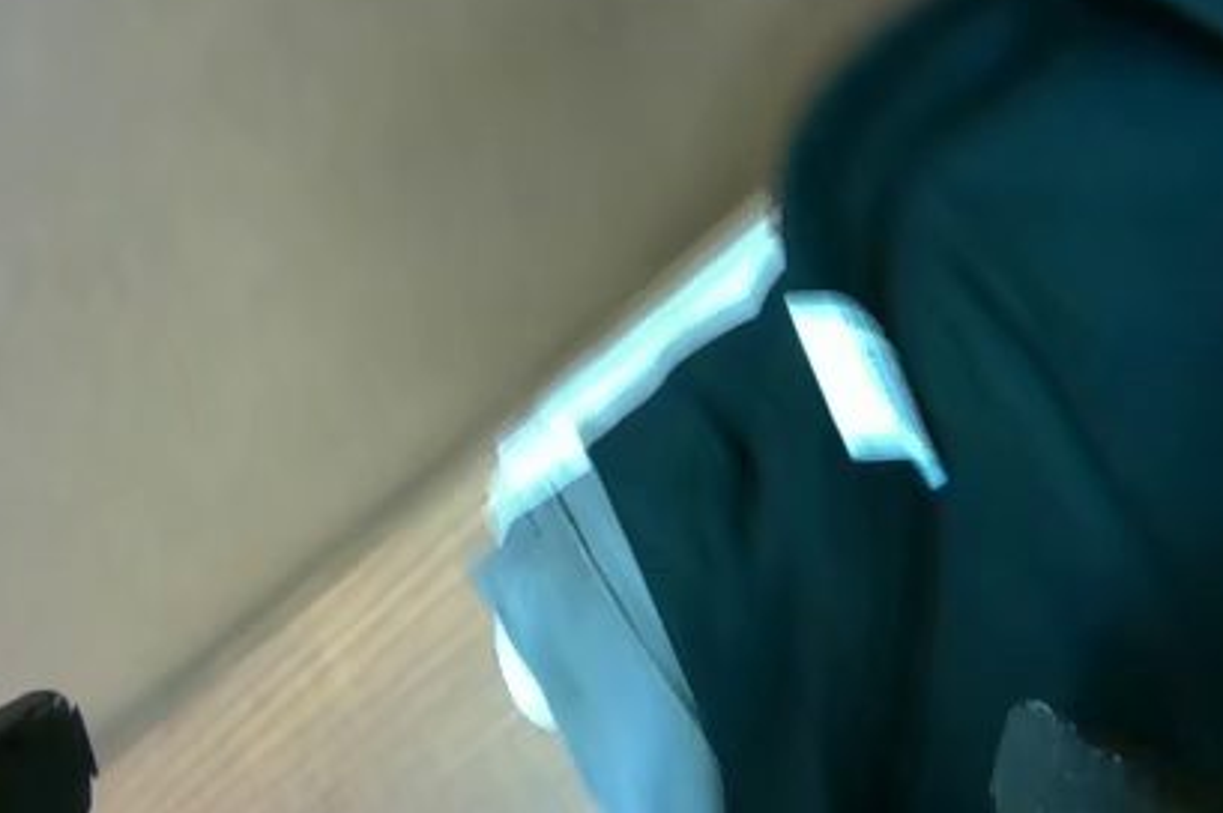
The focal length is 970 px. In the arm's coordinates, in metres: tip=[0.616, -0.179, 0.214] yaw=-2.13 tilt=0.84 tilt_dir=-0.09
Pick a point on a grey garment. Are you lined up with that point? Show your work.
Grey garment: at (560, 578)
Spot straight below the gripper: (802, 720)
Gap right in the image ≈ -0.059 m
Gap up in the image ≈ 0.033 m
Image right, in the arm's axes = (cos(yaw), sin(yaw)) = (cos(-2.13), sin(-2.13)) = (-0.531, -0.848)
Image up, in the arm's axes = (-sin(yaw), cos(yaw)) = (0.848, -0.531)
Move = gap right × image right + gap up × image up = -0.059 × (-0.531, -0.848) + 0.033 × (0.848, -0.531) = (0.059, 0.033) m
Goal = tip + move = (0.616, -0.179) + (0.059, 0.033) = (0.675, -0.146) m
Length of the move = √(0.059² + 0.033²) = 0.068 m
Lined up (within 0.02 m)? 0.068 ≥ 0.02, so no
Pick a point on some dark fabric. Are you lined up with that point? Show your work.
Dark fabric: at (1143, 183)
Spot straight below the gripper: (802, 720)
Gap right in the image ≈ 0.070 m
Gap up in the image ≈ 0.085 m
Image right, in the arm's axes = (cos(yaw), sin(yaw)) = (cos(-2.13), sin(-2.13)) = (-0.531, -0.848)
Image up, in the arm's axes = (-sin(yaw), cos(yaw)) = (0.848, -0.531)
Move = gap right × image right + gap up × image up = 0.070 × (-0.531, -0.848) + 0.085 × (0.848, -0.531) = (0.035, -0.104) m
Goal = tip + move = (0.616, -0.179) + (0.035, -0.104) = (0.651, -0.283) m
Length of the move = √(0.035² + (-0.104)²) = 0.110 m
Lined up (within 0.02 m)? 0.110 ≥ 0.02, so no
